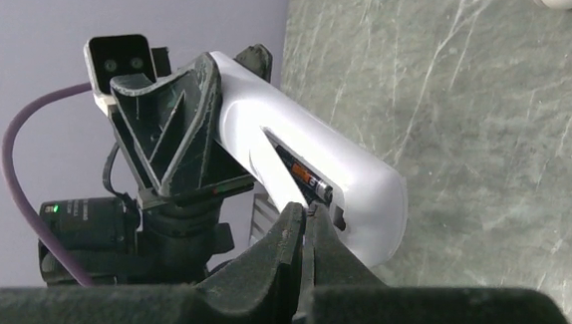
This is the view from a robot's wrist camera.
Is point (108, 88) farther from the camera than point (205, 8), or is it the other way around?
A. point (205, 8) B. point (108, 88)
A.
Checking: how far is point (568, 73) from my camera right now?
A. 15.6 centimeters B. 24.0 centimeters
B.
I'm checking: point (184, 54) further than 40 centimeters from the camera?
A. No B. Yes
B.
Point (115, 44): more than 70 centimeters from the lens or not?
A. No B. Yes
A.
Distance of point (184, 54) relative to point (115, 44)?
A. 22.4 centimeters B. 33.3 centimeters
B.
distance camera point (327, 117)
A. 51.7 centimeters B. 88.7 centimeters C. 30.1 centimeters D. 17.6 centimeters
A.
